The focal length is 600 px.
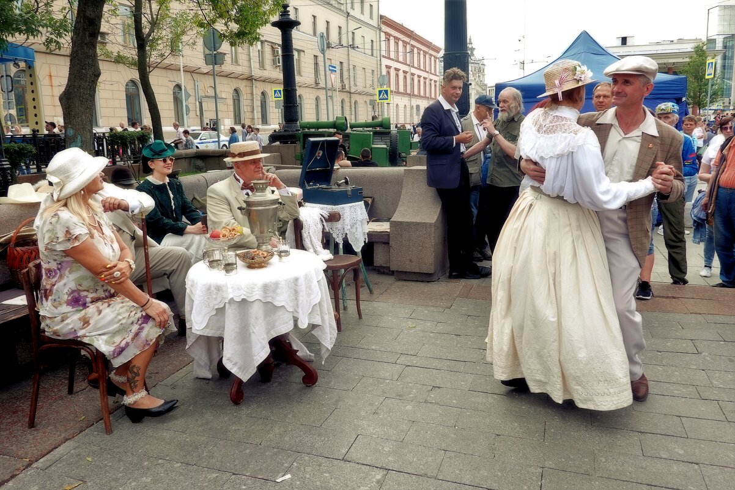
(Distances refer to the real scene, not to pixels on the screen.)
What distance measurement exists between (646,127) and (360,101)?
5378 cm

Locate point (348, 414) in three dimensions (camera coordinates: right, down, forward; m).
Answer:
(-0.11, 0.96, 3.37)

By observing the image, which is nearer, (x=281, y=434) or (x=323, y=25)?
(x=281, y=434)

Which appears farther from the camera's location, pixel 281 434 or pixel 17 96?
pixel 17 96

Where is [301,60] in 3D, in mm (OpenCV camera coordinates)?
(-4856, -13643, 44062)

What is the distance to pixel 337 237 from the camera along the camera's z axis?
18.7 ft

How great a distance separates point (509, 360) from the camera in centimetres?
336

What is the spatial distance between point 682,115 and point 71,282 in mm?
10343

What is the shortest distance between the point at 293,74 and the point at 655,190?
10586 millimetres

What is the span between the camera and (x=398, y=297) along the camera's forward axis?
5684 millimetres

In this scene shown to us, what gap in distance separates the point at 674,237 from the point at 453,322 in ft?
8.45

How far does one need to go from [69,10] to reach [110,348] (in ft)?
35.8

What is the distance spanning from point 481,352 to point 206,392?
1897 mm

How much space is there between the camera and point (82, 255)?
3.06 metres

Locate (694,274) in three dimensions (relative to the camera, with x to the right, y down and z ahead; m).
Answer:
(3.57, 0.33, 6.52)

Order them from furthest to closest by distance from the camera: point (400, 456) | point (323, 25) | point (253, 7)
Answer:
1. point (323, 25)
2. point (253, 7)
3. point (400, 456)

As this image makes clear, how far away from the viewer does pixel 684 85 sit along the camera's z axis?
9289 mm

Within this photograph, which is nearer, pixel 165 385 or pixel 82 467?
pixel 82 467

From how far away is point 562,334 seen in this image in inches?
123

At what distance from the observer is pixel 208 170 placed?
584 inches

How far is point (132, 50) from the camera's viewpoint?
27172 millimetres

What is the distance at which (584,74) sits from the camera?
3066 mm

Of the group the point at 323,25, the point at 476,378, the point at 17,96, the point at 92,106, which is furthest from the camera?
the point at 323,25
